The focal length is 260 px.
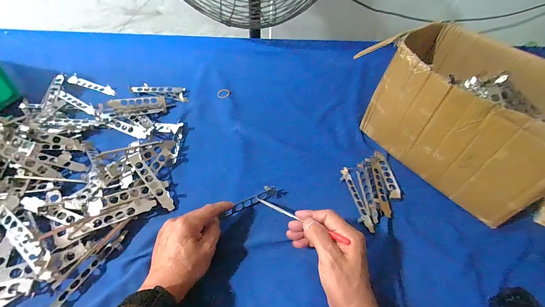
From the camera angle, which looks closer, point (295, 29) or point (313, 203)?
point (313, 203)

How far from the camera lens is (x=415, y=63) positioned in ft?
1.330

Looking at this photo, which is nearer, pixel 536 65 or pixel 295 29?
pixel 536 65

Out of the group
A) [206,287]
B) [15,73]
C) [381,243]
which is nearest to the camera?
[206,287]

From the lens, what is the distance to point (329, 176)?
1.593 feet

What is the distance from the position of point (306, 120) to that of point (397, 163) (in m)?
0.208

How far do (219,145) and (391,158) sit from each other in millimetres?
342

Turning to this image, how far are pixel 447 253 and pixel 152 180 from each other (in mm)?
490

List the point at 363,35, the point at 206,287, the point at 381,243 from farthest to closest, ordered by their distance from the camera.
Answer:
the point at 363,35 → the point at 381,243 → the point at 206,287

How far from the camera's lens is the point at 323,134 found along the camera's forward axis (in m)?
0.560

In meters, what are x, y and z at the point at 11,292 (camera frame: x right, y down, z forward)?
(-0.321, 0.170, 0.325)

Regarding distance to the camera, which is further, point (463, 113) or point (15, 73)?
point (15, 73)

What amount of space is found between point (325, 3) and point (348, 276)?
103.1cm

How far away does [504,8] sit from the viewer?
117.6 cm

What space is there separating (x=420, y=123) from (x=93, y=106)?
651 millimetres

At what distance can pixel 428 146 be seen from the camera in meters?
0.449

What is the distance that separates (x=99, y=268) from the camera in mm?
364

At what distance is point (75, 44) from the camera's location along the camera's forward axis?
0.766m

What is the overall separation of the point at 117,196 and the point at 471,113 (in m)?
0.544

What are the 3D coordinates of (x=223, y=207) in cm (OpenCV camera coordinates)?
(-7.1, 7.9, 38.9)

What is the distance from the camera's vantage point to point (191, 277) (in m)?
0.320

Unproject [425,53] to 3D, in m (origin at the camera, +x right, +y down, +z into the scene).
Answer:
(0.325, -0.211, 0.562)

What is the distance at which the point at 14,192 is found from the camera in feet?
1.386
